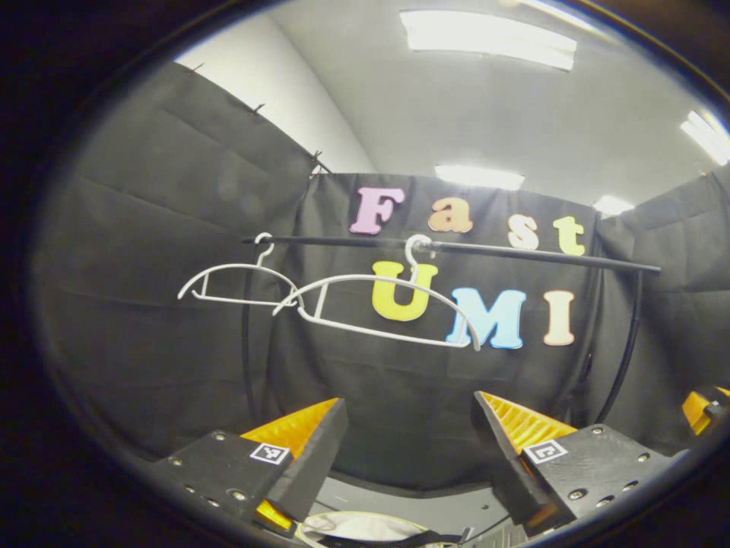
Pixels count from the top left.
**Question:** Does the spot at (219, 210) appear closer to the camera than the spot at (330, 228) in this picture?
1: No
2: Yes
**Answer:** 2

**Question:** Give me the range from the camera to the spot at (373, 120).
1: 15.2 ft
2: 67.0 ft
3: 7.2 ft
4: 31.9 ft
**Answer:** 3

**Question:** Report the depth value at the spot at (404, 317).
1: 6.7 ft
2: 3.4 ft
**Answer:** 2

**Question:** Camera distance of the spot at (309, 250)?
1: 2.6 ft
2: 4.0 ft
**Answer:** 2

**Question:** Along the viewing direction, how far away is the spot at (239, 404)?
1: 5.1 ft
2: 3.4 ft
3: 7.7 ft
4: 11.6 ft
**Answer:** 2

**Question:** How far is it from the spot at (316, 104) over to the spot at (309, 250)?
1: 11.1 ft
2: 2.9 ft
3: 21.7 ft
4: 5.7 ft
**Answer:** 4

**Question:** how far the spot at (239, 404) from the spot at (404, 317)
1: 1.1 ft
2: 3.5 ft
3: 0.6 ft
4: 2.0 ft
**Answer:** 2

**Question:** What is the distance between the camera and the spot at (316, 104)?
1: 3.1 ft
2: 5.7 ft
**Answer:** 2

